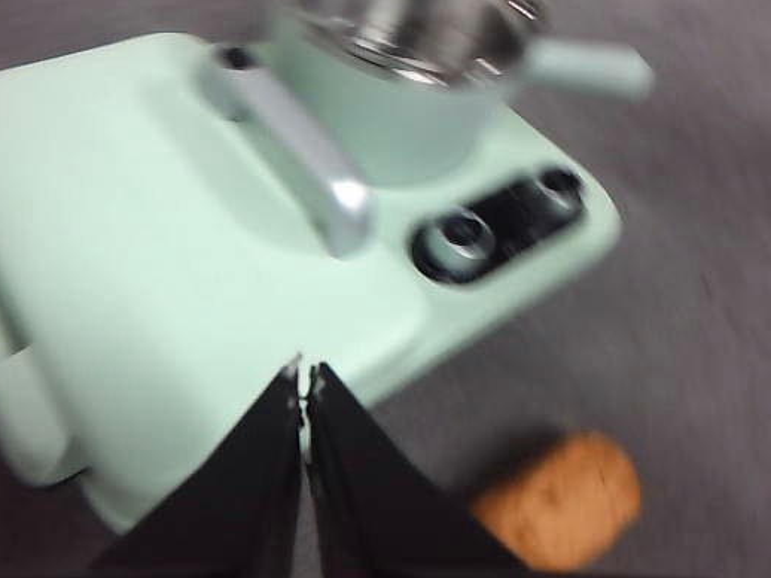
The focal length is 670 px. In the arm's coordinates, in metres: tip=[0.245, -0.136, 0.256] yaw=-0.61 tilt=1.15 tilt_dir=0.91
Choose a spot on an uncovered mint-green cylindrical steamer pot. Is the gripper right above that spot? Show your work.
Uncovered mint-green cylindrical steamer pot: pixel (389, 36)
Where the gripper would land: below the picture
Error right in the picture ≈ 0.070 m
Error up in the picture ≈ 0.357 m
Picture right, in the arm's axes = (cos(yaw), sin(yaw)) = (cos(-0.61), sin(-0.61)) = (0.820, -0.573)
Picture up, in the arm's axes = (-sin(yaw), cos(yaw)) = (0.573, 0.820)
Move = error right * picture right + error up * picture up = 0.070 * (0.820, -0.573) + 0.357 * (0.573, 0.820) = (0.262, 0.253) m
Target = tip + move = (0.245, -0.136) + (0.262, 0.253) = (0.507, 0.117) m
Distance to move = sqrt(0.262^2 + 0.253^2) = 0.364 m
Lined up (within 0.02 m)? 0.364 >= 0.02, so no
